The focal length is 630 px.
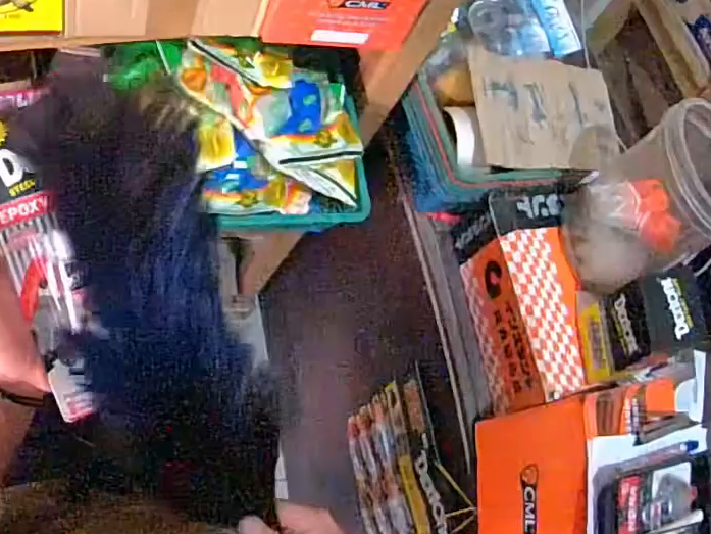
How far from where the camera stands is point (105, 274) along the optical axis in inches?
12.83

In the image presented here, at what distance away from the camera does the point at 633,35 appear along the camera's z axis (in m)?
1.447

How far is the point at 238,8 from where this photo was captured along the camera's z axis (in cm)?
52.6

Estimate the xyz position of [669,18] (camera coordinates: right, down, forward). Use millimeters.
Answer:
(806, -524, 1300)

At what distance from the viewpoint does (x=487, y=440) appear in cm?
69.4

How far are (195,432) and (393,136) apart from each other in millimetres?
530

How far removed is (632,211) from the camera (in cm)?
68.6

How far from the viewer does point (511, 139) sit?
0.695 meters

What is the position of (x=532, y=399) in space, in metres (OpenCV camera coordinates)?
(0.203, 0.147, 0.669)

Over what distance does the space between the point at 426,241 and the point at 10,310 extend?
55.3cm

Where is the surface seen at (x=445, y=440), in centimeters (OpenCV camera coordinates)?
(12.2, 21.3, 76.0)

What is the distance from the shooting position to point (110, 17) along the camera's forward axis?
0.486 meters

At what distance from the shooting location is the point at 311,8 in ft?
1.759

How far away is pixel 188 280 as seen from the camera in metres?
0.347
